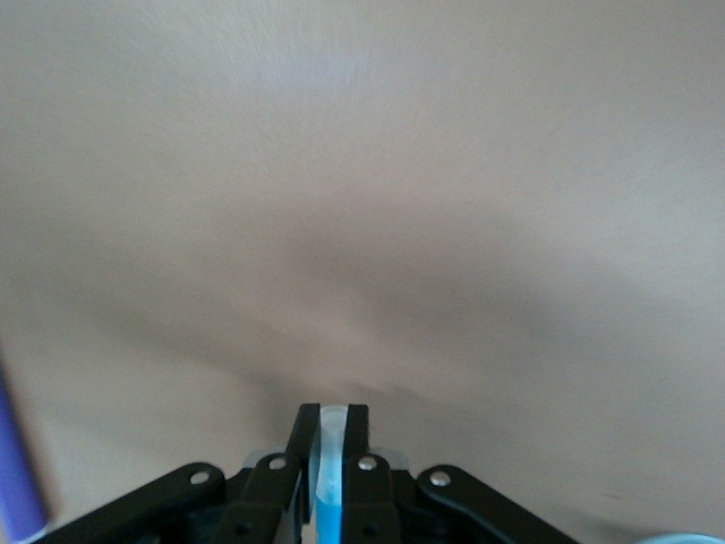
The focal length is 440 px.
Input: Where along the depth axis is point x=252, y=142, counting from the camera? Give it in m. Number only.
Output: 0.172
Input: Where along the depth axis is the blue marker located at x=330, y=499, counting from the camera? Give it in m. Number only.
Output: 0.159
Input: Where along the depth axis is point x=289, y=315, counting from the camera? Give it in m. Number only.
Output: 0.193
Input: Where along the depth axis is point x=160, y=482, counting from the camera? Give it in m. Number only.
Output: 0.109
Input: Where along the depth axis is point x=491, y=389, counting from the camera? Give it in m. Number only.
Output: 0.204
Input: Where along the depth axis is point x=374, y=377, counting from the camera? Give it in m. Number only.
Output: 0.202
